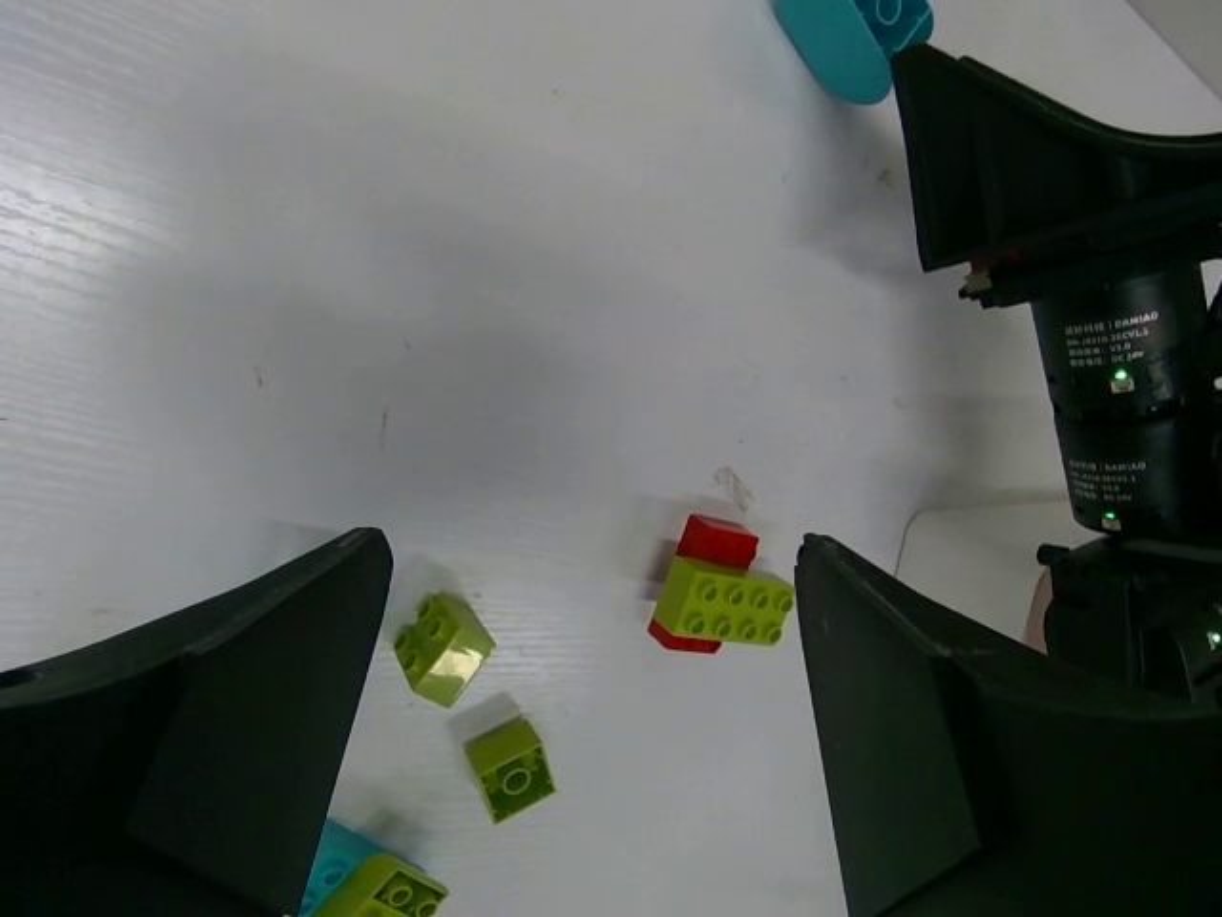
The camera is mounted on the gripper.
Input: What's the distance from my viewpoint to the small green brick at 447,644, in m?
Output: Its depth is about 0.287 m.
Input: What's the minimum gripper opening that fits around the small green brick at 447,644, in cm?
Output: Around 3.4 cm, I'd say.
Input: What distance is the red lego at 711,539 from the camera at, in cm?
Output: About 35.2 cm from the camera.
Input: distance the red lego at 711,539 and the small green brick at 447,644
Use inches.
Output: They're about 5.2 in apart.
